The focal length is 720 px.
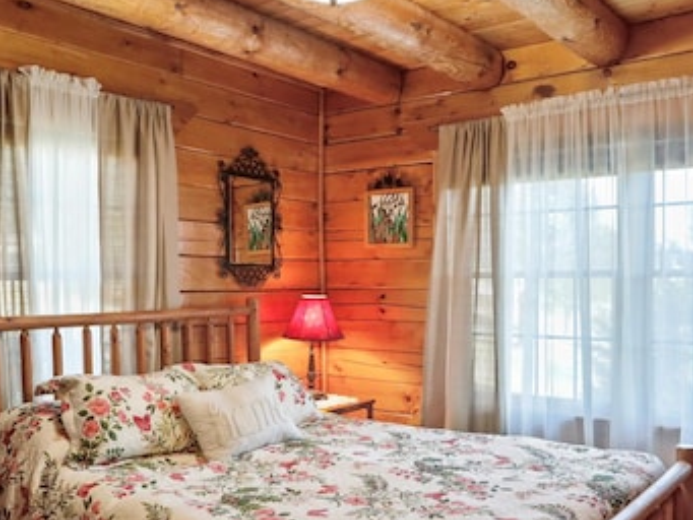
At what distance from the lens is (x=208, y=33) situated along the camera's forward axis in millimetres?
3056

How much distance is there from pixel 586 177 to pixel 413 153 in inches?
39.6

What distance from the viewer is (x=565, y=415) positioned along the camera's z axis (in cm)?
344

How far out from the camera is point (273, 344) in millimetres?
3963

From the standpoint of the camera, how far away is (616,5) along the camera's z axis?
3202 millimetres

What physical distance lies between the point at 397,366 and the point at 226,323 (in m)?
1.07

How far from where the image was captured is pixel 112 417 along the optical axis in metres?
2.42

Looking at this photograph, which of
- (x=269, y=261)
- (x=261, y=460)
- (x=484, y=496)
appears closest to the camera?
(x=484, y=496)

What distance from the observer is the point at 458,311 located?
3719 mm

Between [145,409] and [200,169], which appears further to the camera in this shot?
[200,169]

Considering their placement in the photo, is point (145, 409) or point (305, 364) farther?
point (305, 364)

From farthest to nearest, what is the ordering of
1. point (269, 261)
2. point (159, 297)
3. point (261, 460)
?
point (269, 261) > point (159, 297) > point (261, 460)

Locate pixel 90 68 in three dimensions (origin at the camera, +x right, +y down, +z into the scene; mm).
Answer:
(-1100, -821, 3099)

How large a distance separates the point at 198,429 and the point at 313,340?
129cm

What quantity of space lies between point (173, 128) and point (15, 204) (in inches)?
36.1

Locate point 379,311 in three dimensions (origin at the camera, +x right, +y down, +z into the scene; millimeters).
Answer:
(186, 303, 4149)

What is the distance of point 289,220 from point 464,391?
1.36m

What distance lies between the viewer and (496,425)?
11.8ft

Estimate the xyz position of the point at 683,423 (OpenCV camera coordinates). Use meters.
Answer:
(1.47, 0.72, 3.14)

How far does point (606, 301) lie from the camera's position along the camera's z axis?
11.0 feet

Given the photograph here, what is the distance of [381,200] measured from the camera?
411 centimetres

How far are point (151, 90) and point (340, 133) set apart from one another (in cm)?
129

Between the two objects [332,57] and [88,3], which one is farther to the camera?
[332,57]
